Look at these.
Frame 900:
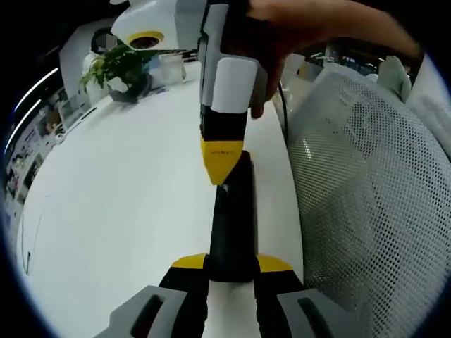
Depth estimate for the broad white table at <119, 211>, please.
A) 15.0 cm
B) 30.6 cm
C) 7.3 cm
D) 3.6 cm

A) 15.0 cm

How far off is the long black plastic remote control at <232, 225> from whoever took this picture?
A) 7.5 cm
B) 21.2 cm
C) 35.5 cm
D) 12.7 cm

D) 12.7 cm

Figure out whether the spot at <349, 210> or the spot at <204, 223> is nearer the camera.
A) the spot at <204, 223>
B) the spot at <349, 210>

B) the spot at <349, 210>

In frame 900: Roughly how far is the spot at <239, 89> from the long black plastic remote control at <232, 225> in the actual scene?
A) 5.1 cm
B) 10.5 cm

B) 10.5 cm

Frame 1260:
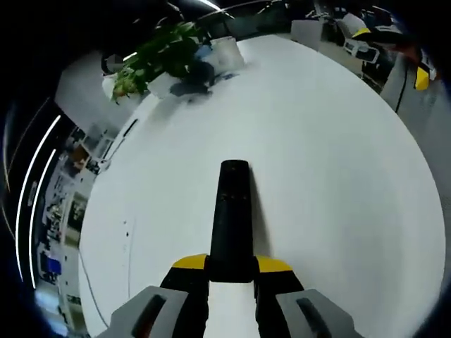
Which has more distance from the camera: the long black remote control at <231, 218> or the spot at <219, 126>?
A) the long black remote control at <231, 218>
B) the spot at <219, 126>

B) the spot at <219, 126>

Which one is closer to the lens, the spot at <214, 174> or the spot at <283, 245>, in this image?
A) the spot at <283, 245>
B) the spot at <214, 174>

A) the spot at <283, 245>

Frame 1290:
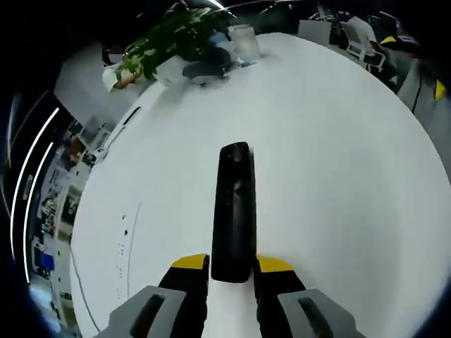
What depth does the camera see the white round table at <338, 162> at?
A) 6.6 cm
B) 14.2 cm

B) 14.2 cm

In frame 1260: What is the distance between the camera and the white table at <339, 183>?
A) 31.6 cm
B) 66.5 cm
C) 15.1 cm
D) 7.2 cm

C) 15.1 cm

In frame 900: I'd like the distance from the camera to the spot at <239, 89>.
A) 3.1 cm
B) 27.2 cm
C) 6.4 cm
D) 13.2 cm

C) 6.4 cm

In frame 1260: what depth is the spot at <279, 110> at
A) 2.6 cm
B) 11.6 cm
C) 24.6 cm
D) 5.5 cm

C) 24.6 cm

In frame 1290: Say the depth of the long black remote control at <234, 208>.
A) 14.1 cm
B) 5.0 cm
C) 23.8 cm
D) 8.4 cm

A) 14.1 cm

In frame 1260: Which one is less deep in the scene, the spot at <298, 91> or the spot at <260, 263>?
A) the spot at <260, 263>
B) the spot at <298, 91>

A) the spot at <260, 263>

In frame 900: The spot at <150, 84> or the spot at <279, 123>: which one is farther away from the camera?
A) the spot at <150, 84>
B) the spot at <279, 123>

A) the spot at <150, 84>

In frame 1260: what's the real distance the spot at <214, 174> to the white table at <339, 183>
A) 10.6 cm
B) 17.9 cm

B) 17.9 cm

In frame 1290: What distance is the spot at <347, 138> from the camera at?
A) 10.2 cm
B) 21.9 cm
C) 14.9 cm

C) 14.9 cm

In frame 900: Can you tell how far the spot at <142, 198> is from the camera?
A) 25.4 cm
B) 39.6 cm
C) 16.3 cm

C) 16.3 cm

